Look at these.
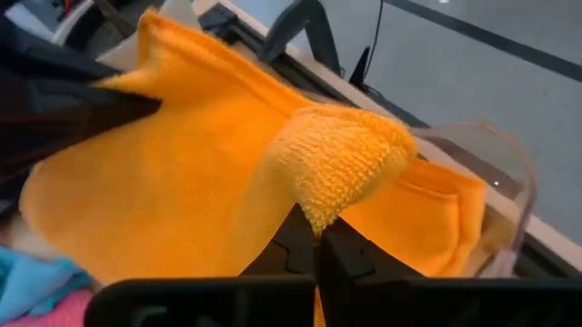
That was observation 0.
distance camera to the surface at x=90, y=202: 157 millimetres
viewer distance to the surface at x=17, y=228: 358 millimetres
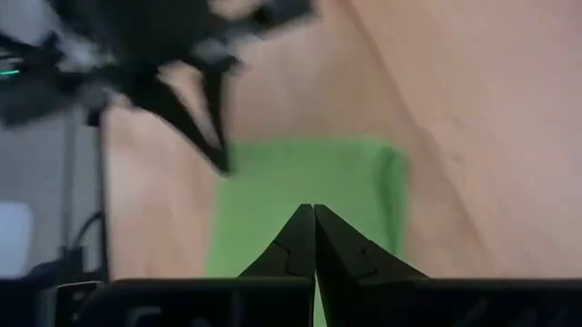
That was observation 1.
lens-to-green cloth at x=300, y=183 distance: 223 millimetres
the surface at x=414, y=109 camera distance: 194 millimetres
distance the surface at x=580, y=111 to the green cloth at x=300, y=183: 165 millimetres
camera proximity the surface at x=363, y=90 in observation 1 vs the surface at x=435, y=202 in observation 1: The surface at x=435, y=202 in observation 1
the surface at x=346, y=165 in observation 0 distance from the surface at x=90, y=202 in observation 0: 142 millimetres
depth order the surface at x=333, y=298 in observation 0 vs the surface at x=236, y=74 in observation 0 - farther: The surface at x=236, y=74 in observation 0
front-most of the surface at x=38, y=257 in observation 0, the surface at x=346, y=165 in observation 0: The surface at x=346, y=165 in observation 0
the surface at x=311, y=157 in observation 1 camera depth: 224 millimetres
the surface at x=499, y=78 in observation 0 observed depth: 1139 millimetres
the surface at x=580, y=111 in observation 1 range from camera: 151 millimetres
